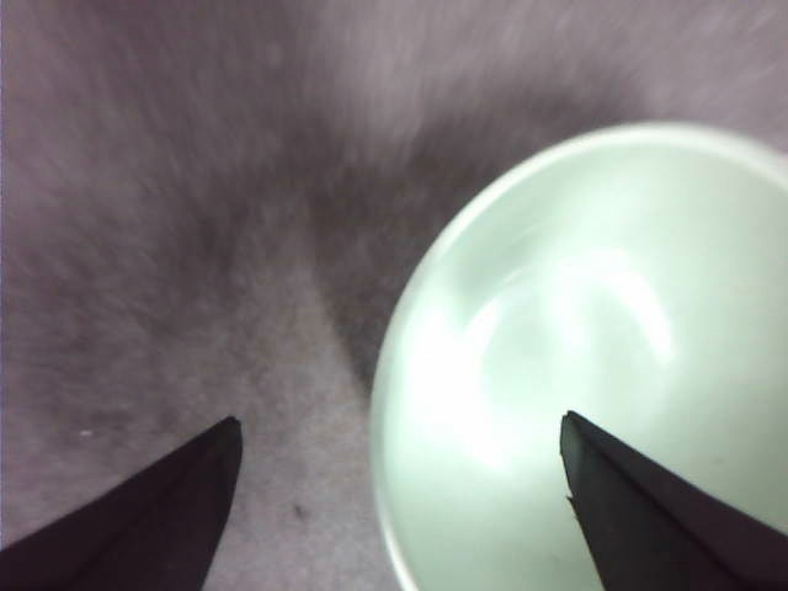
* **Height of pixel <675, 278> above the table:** 19 mm
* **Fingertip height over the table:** 49 mm
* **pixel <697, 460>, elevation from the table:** 21 mm
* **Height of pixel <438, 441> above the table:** 21 mm
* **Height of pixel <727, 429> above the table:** 24 mm
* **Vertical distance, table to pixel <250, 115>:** 0 mm
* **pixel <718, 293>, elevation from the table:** 24 mm
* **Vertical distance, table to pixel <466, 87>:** 0 mm
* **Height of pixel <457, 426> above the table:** 15 mm
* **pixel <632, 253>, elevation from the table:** 18 mm
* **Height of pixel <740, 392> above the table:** 24 mm
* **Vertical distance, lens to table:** 170 mm
